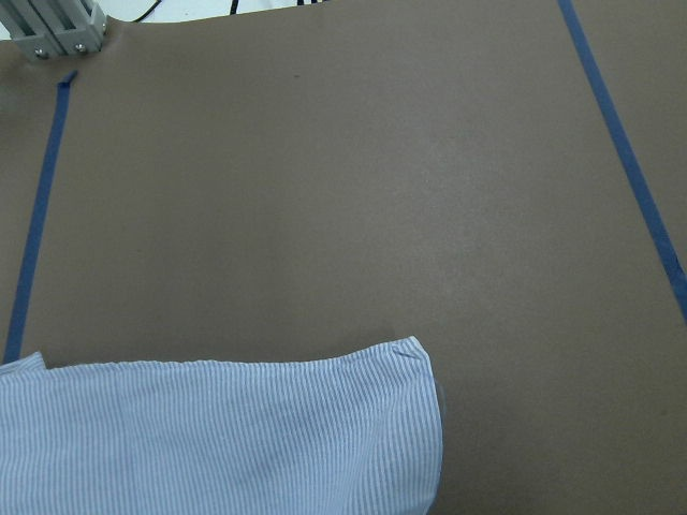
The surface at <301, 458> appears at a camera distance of 25.8 cm.
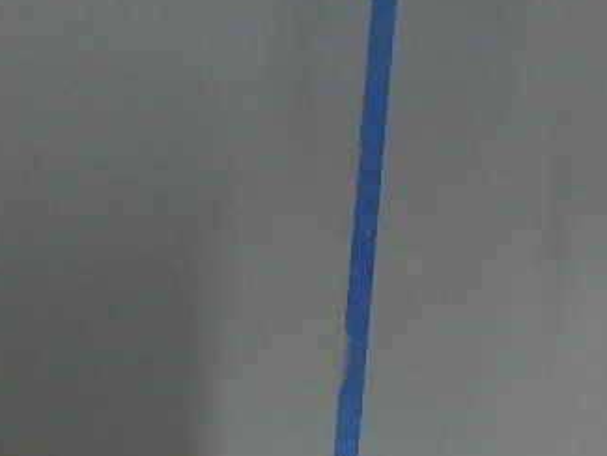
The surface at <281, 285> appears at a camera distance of 34.8 cm.
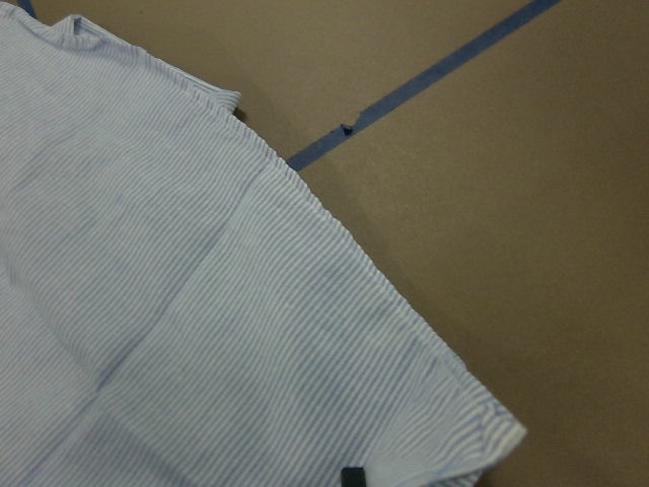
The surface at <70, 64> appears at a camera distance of 26.4 cm.
